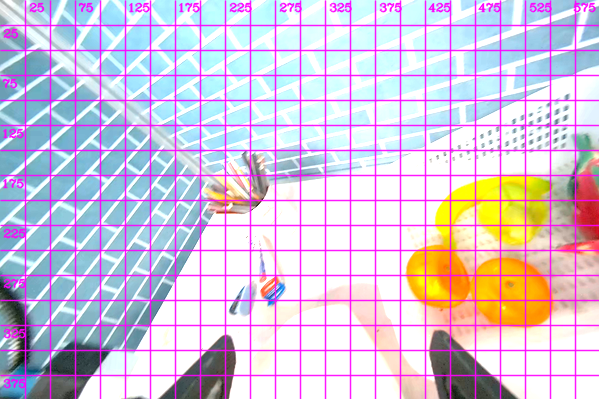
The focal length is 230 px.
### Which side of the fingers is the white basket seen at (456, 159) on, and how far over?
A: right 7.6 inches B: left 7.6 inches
A

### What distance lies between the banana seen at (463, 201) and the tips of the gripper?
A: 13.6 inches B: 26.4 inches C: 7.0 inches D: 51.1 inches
A

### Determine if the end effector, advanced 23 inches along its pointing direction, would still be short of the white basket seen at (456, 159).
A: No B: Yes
A

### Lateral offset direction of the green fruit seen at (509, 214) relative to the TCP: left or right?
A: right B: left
A

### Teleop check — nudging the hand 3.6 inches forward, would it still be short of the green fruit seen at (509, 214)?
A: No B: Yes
B

